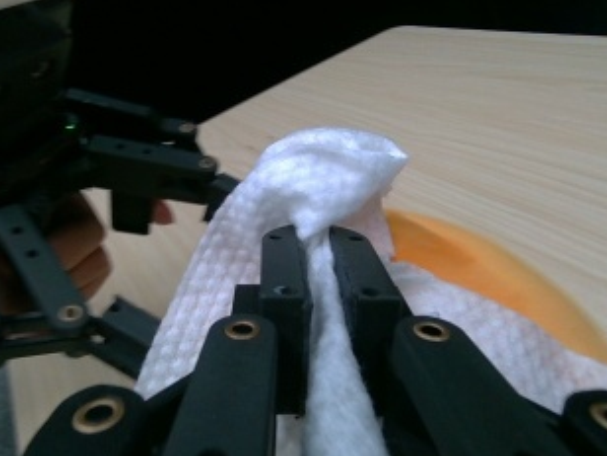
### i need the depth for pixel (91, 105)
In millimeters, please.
165 mm

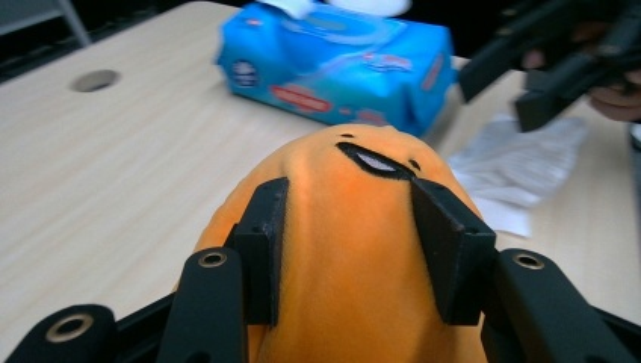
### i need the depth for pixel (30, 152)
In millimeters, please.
287 mm

